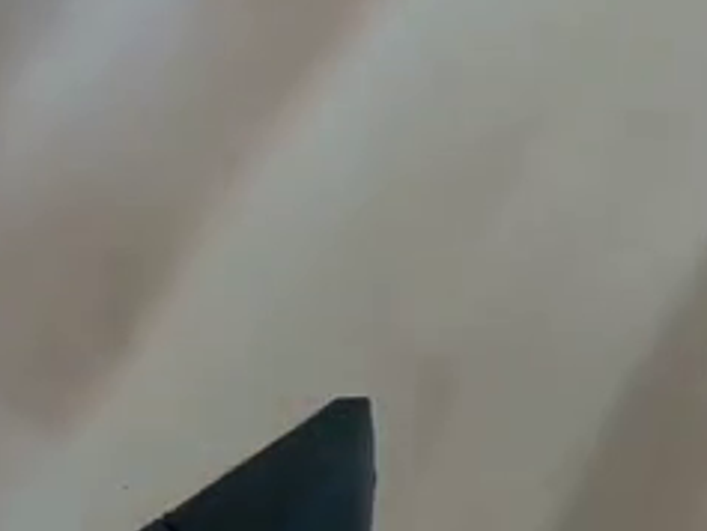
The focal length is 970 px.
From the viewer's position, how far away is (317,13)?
0.196m

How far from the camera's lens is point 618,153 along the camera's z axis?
0.661ft

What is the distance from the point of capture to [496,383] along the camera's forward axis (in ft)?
0.663

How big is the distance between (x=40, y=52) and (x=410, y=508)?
0.116 m

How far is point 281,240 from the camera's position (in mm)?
198

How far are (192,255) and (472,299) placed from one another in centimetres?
5.7

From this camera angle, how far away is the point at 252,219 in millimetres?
197

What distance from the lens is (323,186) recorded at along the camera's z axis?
0.198 meters

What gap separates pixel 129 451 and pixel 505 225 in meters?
0.088

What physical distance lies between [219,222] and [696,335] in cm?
10.4

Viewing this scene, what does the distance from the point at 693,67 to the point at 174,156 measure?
110 mm

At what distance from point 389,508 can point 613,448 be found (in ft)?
0.164

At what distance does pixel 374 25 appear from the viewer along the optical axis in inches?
7.74

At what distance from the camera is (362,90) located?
0.197 metres

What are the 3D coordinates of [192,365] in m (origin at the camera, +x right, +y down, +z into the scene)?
(-0.031, 0.020, 0.198)

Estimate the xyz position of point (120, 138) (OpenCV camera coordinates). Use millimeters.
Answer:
(-44, -25, 195)

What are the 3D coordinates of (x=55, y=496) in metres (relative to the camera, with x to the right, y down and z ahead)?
(-0.058, 0.045, 0.197)

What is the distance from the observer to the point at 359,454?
9.3 cm
